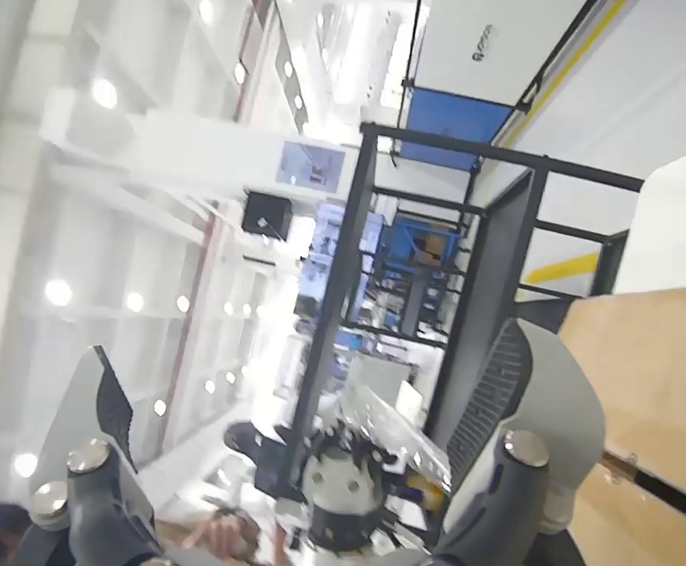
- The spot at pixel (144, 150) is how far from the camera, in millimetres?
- Estimated at 3547 mm.
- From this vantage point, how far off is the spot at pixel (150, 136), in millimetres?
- 3565 mm or so.
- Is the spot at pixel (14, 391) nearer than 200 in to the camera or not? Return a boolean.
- true
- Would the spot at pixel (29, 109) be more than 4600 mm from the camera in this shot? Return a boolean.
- false
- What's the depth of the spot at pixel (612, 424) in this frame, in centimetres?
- Around 26.8 cm.
